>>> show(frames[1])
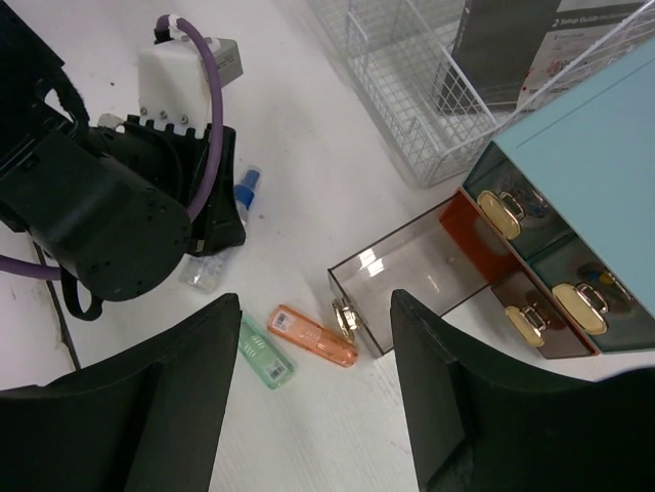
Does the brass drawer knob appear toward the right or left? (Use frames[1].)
right
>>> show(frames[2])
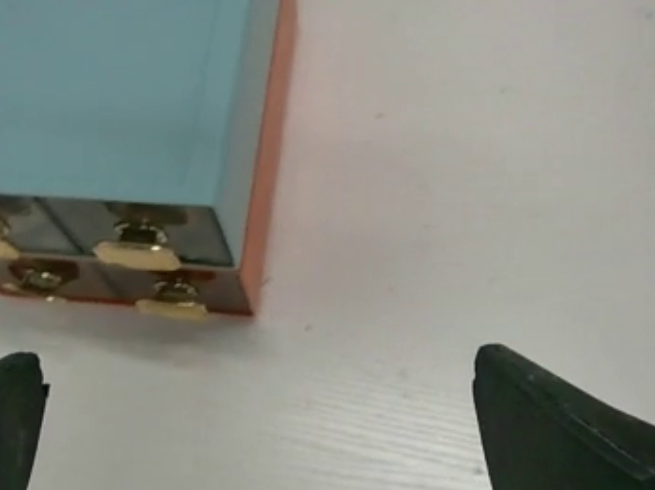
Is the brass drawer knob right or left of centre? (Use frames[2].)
left
